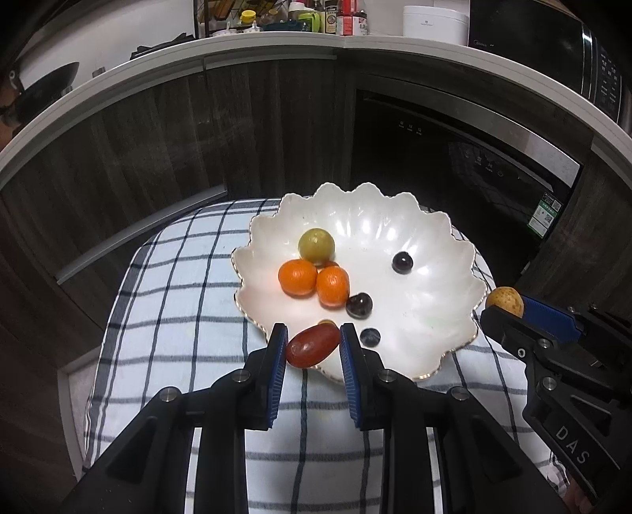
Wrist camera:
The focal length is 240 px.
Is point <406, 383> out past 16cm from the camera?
No.
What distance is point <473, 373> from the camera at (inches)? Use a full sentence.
Relative to the camera, point <473, 373> sits at a depth of 8.6in.
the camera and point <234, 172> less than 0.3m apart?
No.
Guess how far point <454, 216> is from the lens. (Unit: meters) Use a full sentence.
The z-distance from the camera to point <454, 216> is 0.508m.
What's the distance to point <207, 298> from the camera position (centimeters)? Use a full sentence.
Point <207, 298> is at a depth of 29.5cm.
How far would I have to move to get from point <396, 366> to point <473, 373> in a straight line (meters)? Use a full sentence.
Measured in 3D, the distance from point <396, 366> to point <473, 373> is 0.105m.
